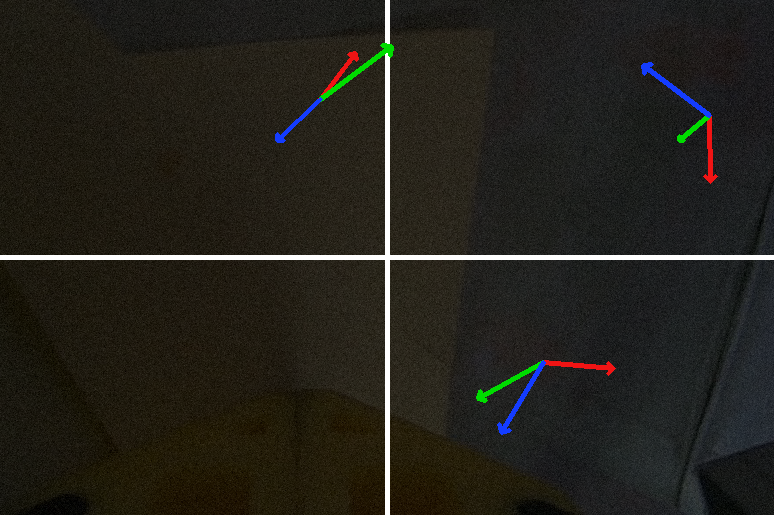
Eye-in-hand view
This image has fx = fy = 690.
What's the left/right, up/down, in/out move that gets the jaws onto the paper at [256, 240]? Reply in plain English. 0.5 centimetres to the left, 2.5 centimetres up and 0.2 centimetres back to reach the paper at [256, 240].
